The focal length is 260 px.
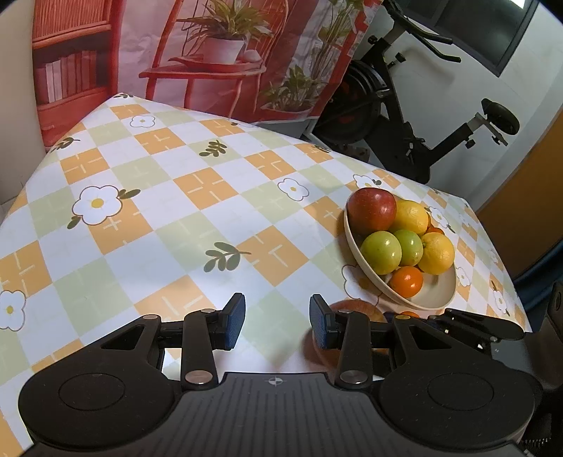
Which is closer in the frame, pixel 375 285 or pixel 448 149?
pixel 375 285

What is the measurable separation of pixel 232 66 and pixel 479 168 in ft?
4.447

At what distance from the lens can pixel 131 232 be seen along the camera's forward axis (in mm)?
223

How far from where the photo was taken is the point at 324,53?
904 mm

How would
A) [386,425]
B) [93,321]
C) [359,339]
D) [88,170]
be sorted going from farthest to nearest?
1. [88,170]
2. [93,321]
3. [359,339]
4. [386,425]

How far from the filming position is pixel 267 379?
0.200 ft

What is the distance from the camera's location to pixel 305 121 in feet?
4.120

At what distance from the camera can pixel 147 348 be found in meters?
0.072

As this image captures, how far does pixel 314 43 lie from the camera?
0.828 metres

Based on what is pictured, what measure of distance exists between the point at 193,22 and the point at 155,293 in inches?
26.78

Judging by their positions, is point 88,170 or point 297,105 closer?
point 88,170

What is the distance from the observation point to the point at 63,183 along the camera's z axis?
221 mm

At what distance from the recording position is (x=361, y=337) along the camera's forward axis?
8.2cm

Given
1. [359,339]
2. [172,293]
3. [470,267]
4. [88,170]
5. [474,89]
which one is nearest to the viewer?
[359,339]

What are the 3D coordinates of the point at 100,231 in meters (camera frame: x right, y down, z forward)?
(-0.167, -0.007, 0.211)

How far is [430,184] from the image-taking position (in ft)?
4.486

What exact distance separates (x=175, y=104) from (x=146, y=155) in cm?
50.9

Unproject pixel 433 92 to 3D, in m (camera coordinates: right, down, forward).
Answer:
(0.882, -0.814, 1.110)

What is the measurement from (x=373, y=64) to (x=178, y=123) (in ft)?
3.879

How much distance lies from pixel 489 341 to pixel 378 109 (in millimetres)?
1291

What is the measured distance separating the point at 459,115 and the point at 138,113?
1.498m

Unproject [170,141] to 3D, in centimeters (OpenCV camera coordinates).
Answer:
(-14.5, -13.3, 32.4)

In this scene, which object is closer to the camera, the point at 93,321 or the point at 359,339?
the point at 359,339
